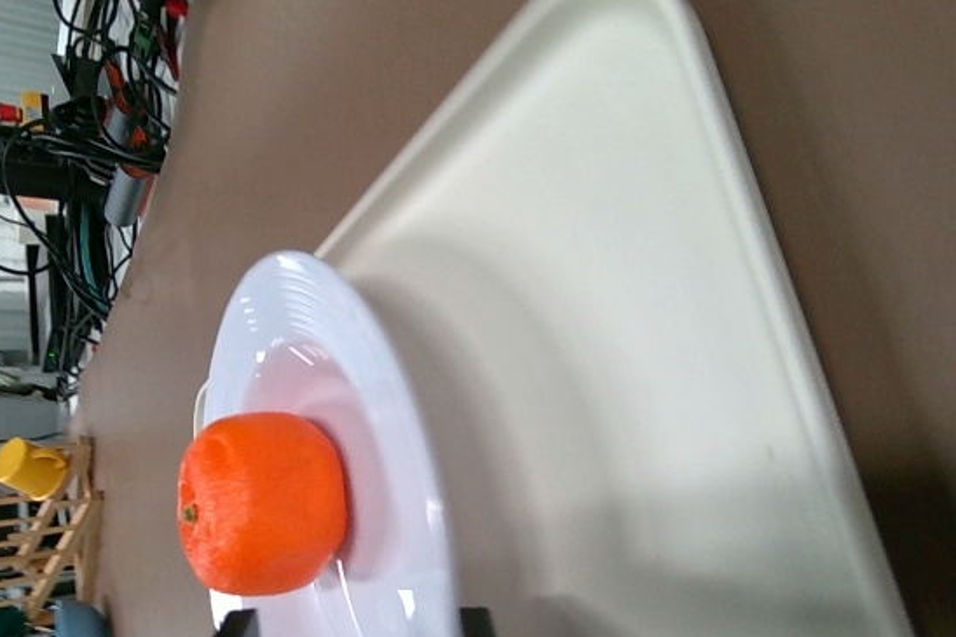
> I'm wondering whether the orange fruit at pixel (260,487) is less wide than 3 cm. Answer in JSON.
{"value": false}
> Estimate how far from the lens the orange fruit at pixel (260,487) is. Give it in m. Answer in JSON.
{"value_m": 0.247}
